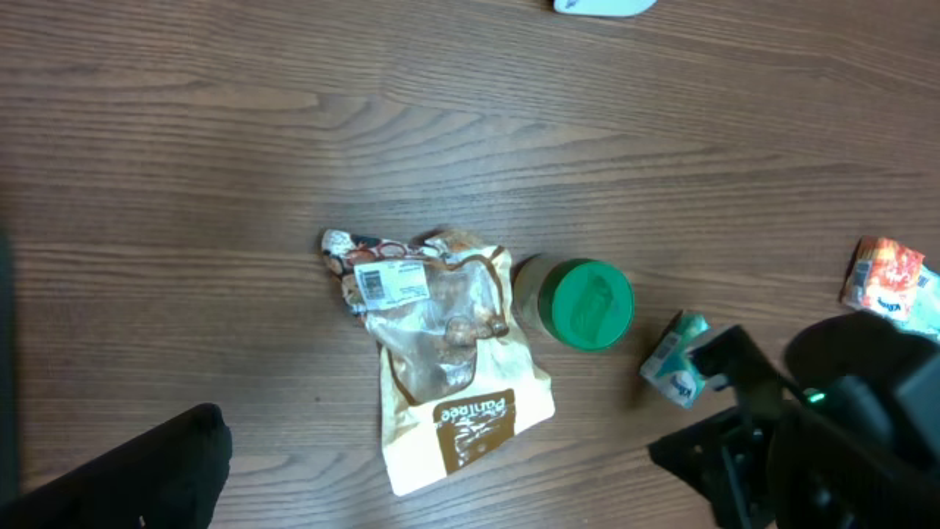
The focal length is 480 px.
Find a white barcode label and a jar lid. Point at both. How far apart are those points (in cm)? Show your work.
White barcode label: at (389, 279), depth ≈ 34.6 cm
Jar lid: at (585, 294), depth ≈ 34.1 cm
Offset across the image ≈ 14.1 cm
Depth offset = 34.6 − 34.1 = 0.5 cm
Straight-line distance = √(offset across the image² + depth offset²) = √(14.1² + 0.5²) = 14.1 cm
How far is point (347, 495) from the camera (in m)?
0.396
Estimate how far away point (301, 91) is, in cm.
36.0
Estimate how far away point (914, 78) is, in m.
0.505
